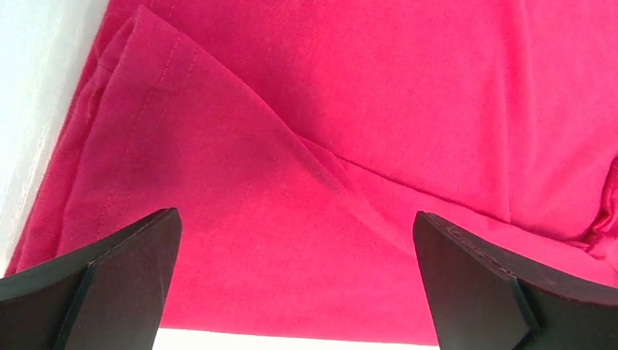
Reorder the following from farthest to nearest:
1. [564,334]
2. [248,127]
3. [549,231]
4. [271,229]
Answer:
[549,231], [271,229], [248,127], [564,334]

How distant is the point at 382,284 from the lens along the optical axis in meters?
0.240

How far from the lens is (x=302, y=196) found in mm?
192

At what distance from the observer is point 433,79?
0.672 ft

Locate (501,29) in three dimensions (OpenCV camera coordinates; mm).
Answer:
(103, -78, 214)

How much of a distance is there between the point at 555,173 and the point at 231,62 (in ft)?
0.800

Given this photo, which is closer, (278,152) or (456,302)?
(456,302)

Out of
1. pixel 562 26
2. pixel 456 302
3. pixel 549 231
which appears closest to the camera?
pixel 456 302

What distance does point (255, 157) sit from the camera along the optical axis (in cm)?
17.4

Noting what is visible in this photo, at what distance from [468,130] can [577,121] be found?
10.4 centimetres

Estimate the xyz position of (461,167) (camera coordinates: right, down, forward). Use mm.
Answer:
(89, -4, 237)

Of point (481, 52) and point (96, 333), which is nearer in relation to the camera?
point (96, 333)

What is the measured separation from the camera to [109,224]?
0.155 metres

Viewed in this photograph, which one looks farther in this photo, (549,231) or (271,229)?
(549,231)

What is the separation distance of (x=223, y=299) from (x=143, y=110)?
3.79 inches

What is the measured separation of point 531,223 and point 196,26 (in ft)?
0.870

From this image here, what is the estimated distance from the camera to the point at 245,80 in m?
0.161

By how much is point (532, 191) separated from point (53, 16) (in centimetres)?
28.6

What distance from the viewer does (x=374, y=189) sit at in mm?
210

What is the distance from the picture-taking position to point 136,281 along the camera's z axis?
0.109 metres

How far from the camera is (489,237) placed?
0.876 feet

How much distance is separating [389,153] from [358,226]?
41 millimetres

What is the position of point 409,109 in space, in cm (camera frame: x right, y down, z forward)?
(5.1, -3.3, 20.5)
